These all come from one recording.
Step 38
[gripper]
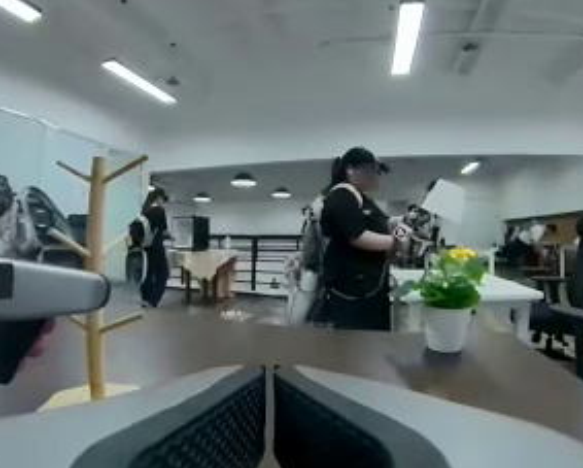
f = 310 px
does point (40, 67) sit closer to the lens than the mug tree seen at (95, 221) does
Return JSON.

{"answer": false}

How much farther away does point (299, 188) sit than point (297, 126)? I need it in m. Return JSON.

{"answer_m": 1.253}

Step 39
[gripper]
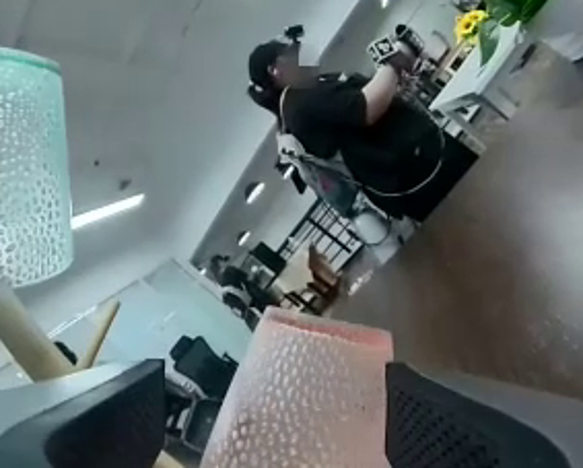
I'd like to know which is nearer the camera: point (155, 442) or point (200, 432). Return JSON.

{"answer": "point (155, 442)"}

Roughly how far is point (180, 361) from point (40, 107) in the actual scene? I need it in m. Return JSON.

{"answer_m": 3.617}

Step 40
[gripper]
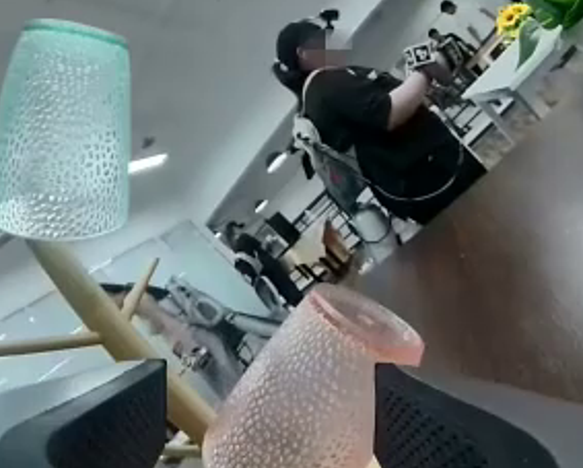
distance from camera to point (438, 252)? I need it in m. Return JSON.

{"answer_m": 0.468}

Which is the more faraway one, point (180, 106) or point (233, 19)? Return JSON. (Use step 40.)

{"answer": "point (180, 106)"}

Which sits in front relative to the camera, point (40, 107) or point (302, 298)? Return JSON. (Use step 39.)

{"answer": "point (40, 107)"}

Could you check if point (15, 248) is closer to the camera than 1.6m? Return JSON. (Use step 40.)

{"answer": false}

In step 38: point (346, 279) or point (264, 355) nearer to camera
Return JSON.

{"answer": "point (264, 355)"}

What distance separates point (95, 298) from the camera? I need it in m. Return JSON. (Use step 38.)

{"answer_m": 0.175}

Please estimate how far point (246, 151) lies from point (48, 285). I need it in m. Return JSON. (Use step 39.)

{"answer_m": 3.197}

